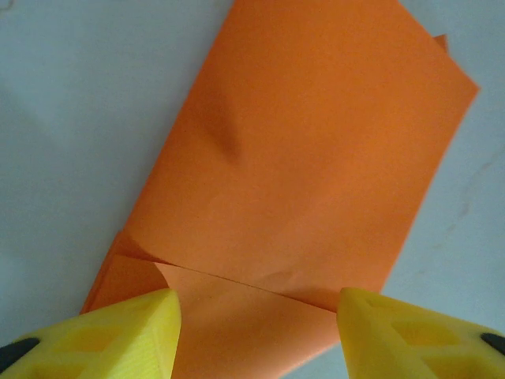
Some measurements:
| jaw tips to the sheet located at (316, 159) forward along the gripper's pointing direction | 2.9 cm |
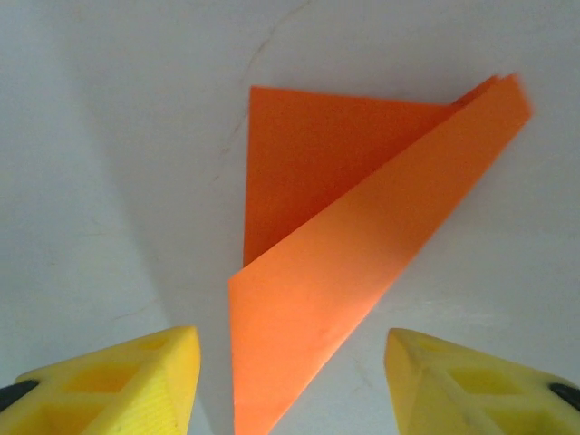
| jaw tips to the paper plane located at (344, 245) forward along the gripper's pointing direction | 2.9 cm |
